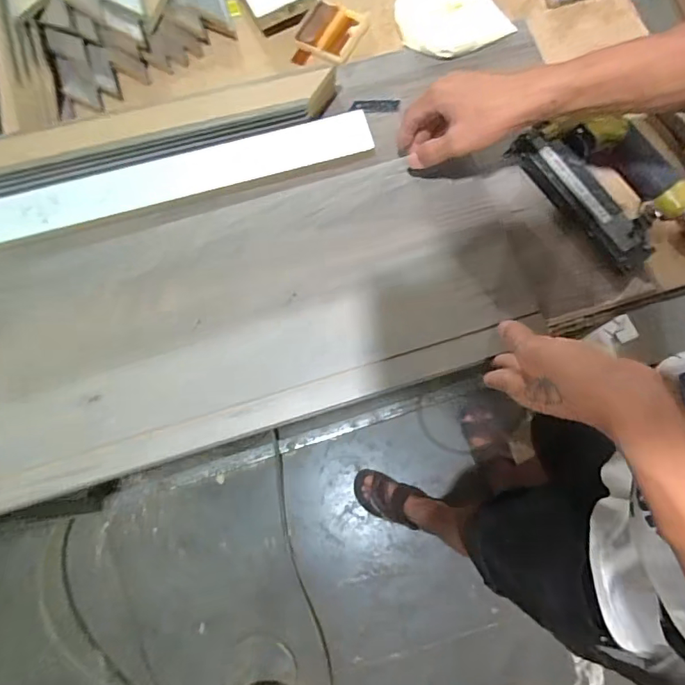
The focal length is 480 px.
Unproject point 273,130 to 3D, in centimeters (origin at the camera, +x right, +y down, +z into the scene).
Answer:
(-7.4, -23.0, 52.3)

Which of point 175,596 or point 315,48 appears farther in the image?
point 175,596

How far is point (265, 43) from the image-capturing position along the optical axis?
0.59 m

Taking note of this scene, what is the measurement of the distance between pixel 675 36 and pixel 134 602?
137.4cm

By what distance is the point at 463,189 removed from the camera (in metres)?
0.49

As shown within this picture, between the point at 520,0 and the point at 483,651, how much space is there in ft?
4.21

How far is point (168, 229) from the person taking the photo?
1.647 feet

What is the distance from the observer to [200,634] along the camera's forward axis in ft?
3.80

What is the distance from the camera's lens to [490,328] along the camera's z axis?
0.45m

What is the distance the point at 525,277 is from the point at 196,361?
0.33 meters

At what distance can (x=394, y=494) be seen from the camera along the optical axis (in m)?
1.19

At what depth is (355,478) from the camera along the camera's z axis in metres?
1.26

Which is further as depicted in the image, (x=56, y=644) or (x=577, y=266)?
(x=56, y=644)

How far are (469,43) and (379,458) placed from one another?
3.196 feet

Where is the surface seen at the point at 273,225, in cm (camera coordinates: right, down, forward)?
(-6.9, -12.1, 49.4)

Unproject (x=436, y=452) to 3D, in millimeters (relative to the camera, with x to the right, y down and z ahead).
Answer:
(251, 291, 1253)

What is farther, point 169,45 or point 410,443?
point 410,443

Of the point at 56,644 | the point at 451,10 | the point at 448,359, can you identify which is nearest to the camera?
the point at 448,359

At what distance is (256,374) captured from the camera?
448 mm

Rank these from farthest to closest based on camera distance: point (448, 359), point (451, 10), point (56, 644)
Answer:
point (56, 644) → point (451, 10) → point (448, 359)

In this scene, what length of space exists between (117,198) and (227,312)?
180mm

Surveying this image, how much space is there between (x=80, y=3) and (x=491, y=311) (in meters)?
0.57

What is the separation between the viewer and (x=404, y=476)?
1.24 metres
